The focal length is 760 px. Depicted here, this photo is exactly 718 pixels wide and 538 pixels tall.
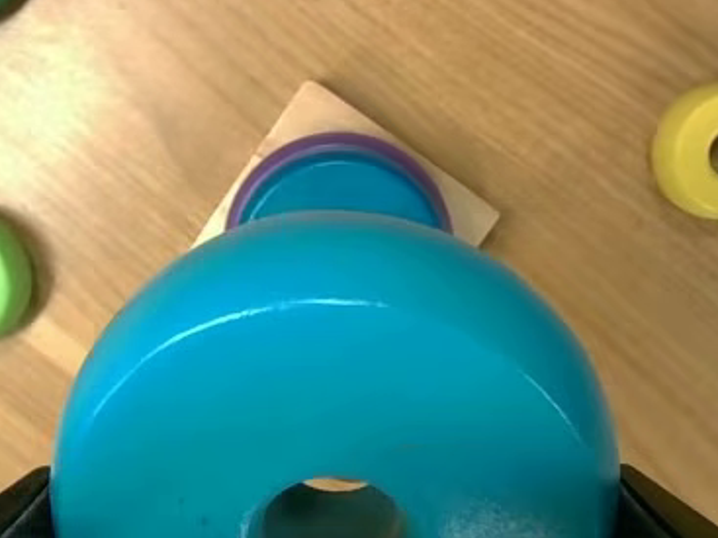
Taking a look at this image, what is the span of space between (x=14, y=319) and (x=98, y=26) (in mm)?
114

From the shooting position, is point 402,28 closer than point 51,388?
Yes

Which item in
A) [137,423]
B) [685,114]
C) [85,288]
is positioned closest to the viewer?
[137,423]

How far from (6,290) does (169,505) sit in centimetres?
22.1

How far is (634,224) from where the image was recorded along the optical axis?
294 millimetres

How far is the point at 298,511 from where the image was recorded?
95 mm

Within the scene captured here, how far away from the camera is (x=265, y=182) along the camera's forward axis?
237 millimetres

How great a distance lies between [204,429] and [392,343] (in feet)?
0.068

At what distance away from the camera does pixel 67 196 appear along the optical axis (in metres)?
0.285

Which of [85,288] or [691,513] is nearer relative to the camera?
[691,513]

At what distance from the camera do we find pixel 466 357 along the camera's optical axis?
2.92 inches

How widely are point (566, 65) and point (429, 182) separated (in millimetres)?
78

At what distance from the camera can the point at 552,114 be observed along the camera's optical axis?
0.284 m

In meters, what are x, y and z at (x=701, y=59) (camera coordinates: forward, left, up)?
(0.282, -0.127, 0.078)

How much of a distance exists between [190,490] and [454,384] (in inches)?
1.15

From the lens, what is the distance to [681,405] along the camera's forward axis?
310 millimetres

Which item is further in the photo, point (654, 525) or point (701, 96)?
point (701, 96)

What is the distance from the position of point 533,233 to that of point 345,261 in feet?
0.749

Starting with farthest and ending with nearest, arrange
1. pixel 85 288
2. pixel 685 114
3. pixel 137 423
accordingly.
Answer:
pixel 85 288
pixel 685 114
pixel 137 423

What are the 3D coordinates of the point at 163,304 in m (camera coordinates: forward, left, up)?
(0.077, 0.020, -0.004)

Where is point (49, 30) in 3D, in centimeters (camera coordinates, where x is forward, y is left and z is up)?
(27.2, 11.4, 8.8)

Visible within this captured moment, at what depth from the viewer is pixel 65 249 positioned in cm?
28.9

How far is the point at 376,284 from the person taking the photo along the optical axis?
0.242 feet
